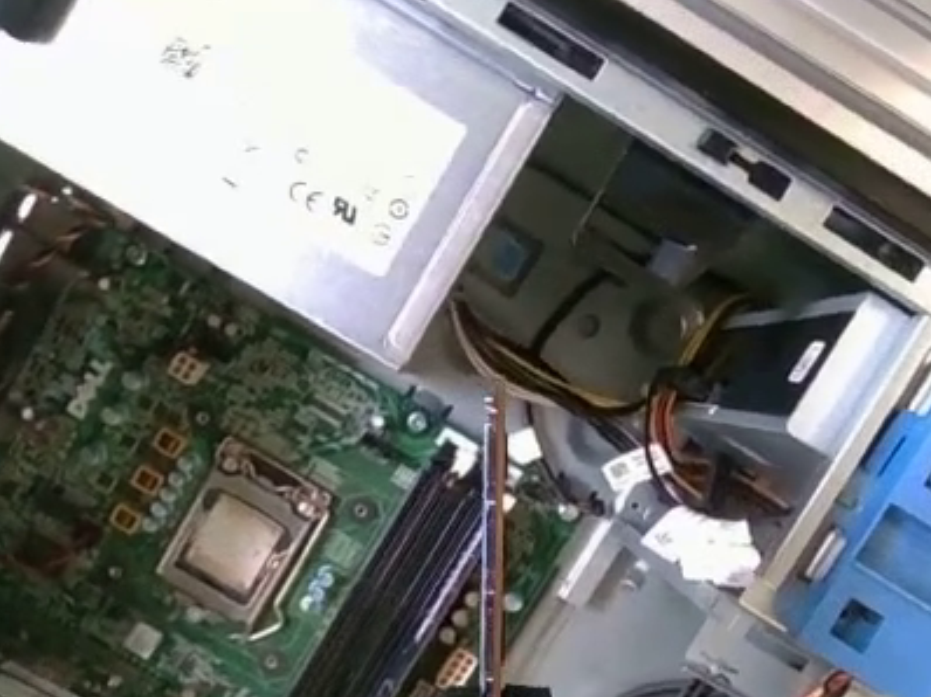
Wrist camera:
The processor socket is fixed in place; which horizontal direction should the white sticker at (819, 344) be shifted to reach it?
left
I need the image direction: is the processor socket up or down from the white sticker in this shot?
down
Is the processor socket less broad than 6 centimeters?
Yes.
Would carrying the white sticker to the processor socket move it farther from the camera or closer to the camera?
farther
